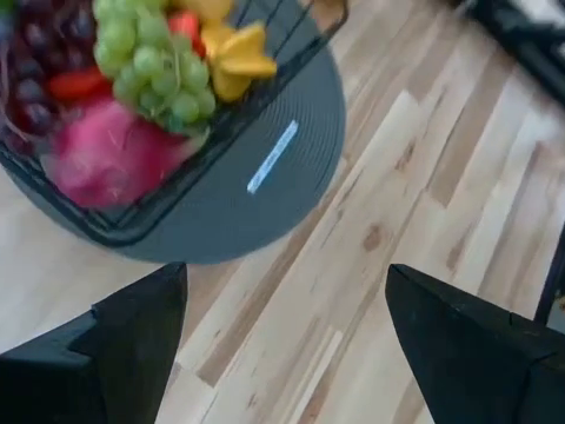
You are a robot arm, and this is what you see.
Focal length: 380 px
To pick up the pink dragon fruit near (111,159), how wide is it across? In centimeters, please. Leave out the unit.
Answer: 8.1
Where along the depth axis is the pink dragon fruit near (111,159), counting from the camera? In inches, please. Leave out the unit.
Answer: 10.6
